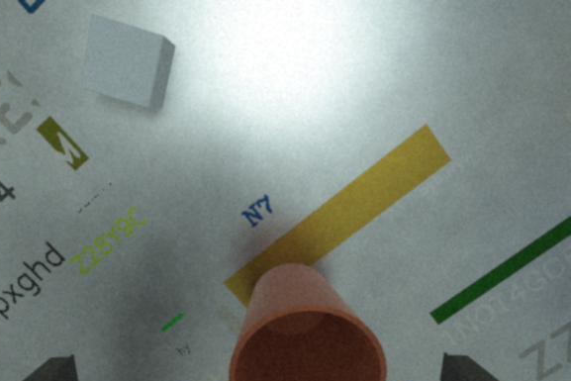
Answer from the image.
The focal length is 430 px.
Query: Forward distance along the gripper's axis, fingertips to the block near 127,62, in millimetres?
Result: 130 millimetres forward.
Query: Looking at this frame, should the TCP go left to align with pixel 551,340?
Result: No.
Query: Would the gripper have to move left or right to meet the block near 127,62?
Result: Left, judging by the image.
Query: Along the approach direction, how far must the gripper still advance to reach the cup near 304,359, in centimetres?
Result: Around 12.8 centimetres forward.
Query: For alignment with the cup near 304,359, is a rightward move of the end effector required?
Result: Yes.
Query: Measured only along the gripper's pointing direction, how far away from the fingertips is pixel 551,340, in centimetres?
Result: Around 16.0 centimetres forward.
